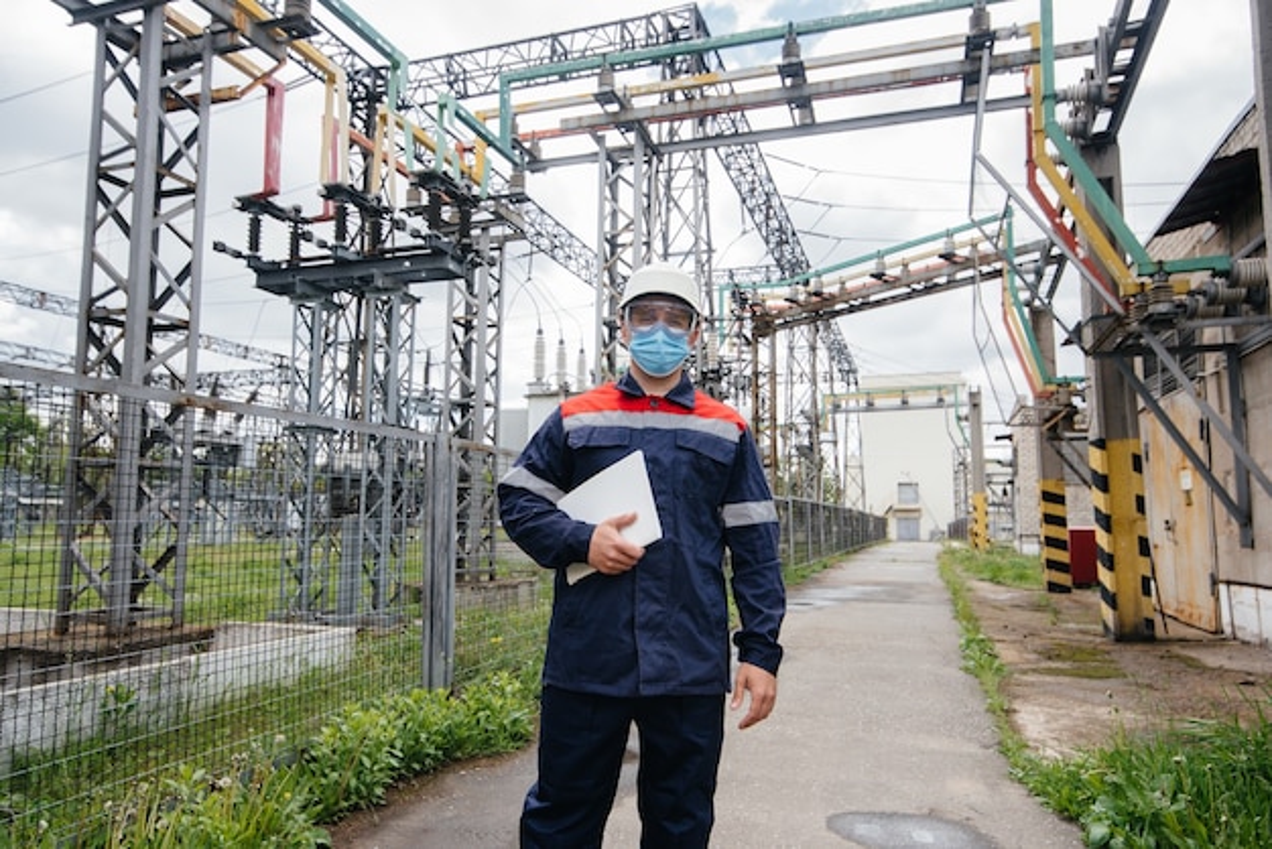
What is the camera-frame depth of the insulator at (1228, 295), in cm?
654.3
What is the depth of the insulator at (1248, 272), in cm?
657.8
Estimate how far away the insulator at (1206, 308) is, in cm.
660.0
